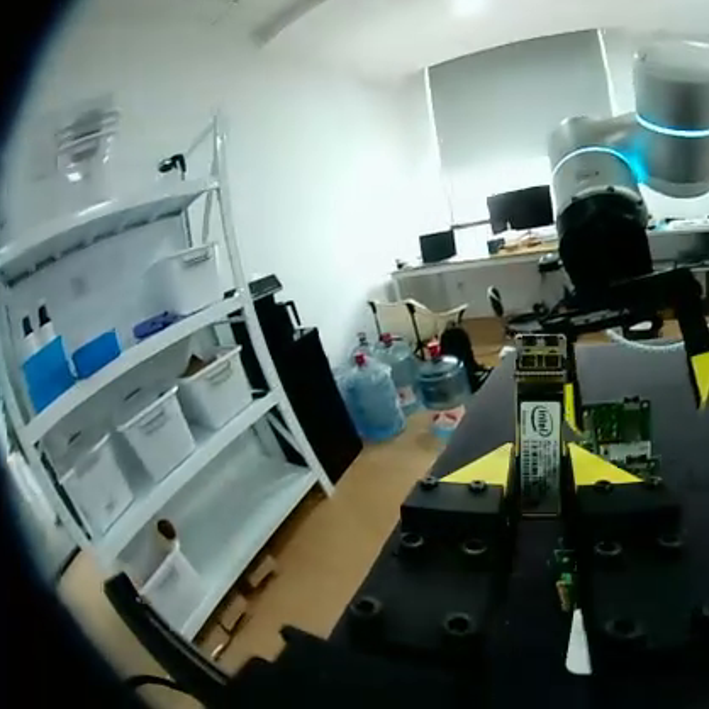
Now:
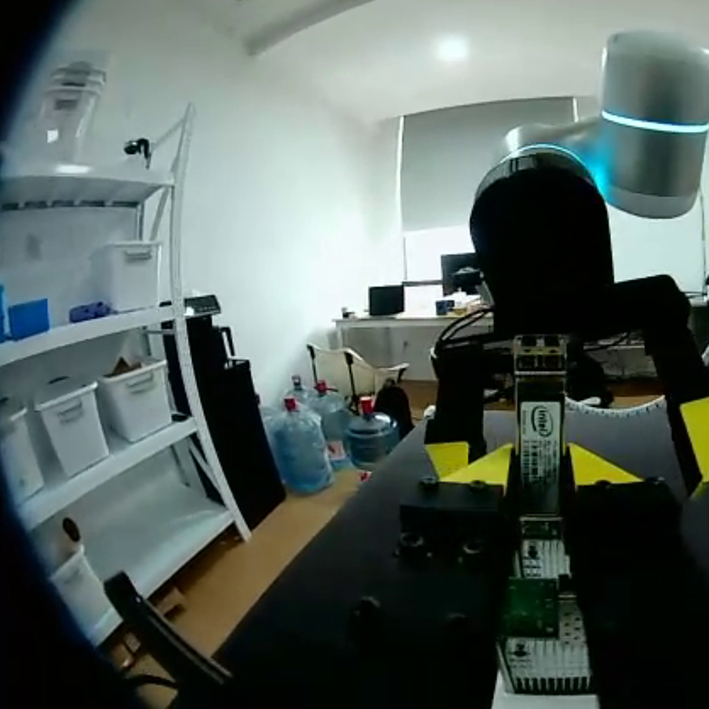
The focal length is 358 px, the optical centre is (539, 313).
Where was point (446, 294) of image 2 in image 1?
[496, 232]
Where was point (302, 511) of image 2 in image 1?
[379, 458]
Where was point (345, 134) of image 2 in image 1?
[371, 96]
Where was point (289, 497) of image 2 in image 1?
[366, 447]
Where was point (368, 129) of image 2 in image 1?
[394, 84]
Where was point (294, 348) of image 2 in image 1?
[355, 306]
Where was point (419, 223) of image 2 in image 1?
[459, 165]
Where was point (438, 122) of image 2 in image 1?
[464, 69]
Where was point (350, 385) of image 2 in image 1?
[414, 333]
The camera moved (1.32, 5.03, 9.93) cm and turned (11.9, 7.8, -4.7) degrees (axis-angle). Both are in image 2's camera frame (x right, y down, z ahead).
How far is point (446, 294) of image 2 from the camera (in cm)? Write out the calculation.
Same point in image 1: (496, 232)
Lens distortion: small
With the camera's turn undone = (496, 232) rotated by (-11.9, -7.8, 4.7) degrees = (451, 301)
Shift in y = 301 - 294 = 7 px, too small to triangulate
Depth by eye ≈ 285.7 cm
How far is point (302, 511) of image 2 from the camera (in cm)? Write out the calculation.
Same point in image 1: (379, 458)
Lens distortion: too large to triangulate
Depth by eye ≈ 119.2 cm
